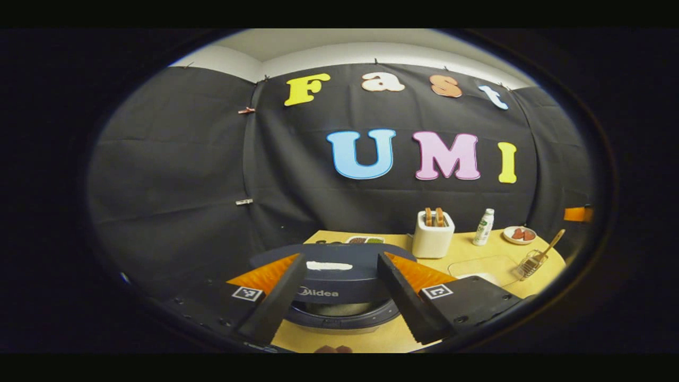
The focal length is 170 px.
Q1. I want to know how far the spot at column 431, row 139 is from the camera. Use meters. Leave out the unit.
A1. 0.719

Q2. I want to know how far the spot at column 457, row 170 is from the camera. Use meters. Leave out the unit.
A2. 0.721

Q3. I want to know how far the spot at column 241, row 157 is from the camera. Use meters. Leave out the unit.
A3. 0.963

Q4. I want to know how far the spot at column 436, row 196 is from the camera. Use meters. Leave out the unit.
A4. 0.771

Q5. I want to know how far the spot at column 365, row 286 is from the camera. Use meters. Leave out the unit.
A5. 0.137

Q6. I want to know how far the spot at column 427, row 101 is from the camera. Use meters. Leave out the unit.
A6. 0.683

